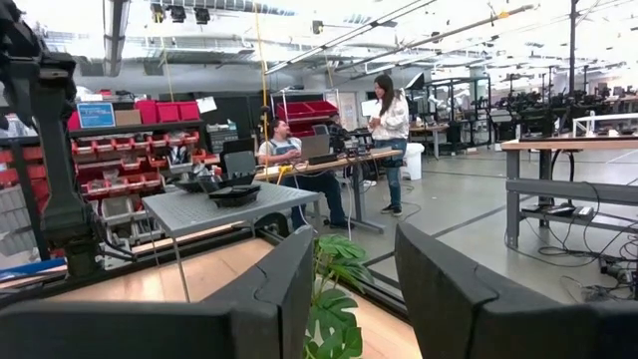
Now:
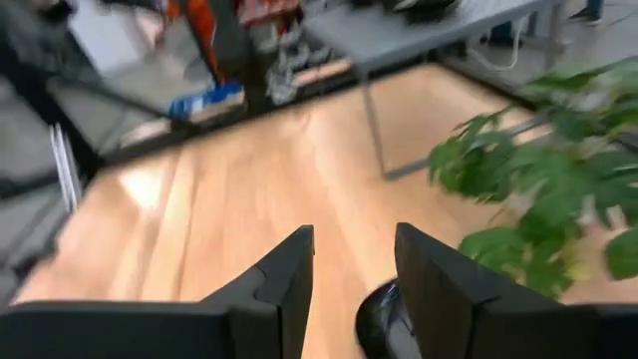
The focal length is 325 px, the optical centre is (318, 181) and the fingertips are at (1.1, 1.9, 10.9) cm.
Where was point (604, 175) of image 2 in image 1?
[325, 304]
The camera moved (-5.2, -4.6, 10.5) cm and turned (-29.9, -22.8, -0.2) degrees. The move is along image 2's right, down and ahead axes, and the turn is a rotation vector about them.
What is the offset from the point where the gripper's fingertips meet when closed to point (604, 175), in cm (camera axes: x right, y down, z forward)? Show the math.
Same point in image 1: (325, 304)
Lens distortion: small
With the camera's turn undone = (325, 304) rotated by (29.9, 22.8, 0.2) degrees = (461, 129)
Shift in x = 461 − 604 = -143 px
Pixels from centre = 461 − 318 = 143 px
Depth = (focal length × move right − pixels from centre × move ahead) / shift = (325 × (-5.2) − 143 × 10.5) / (-143) = (-1690 − 1501.5) / (-143) = -3191.5 / (-143) = 22.3 cm
Right of the camera ≈ 19.9 cm
Down from the camera ≈ -0.5 cm
From the fingertips = (right, down, depth) − fingertips = (19.9, -0.5, 22.3) − (1.1, 1.9, 10.9) = (18.8, -2.4, 11.4) cm
Would closing now pinch that exact spot? no
